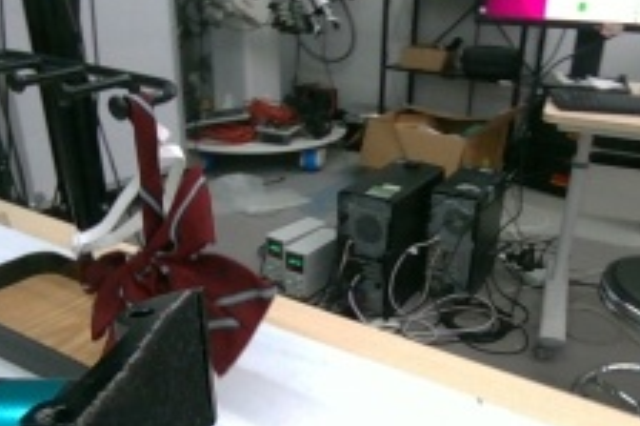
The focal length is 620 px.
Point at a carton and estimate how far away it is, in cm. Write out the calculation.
Position in the image: (452, 141)
Endpoints: (363, 142), (506, 139)
Apparent size = sqrt((506 - 363)^2 + (142 - 139)^2) = 143 px
Actual size ≈ 65.6 cm
Depth = focal length * actual size / apparent size = 620 * 65.6 / 143 = 284.4 cm
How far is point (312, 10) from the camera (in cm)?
306.1
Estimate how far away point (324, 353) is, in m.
0.47
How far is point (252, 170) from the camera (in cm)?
310.9
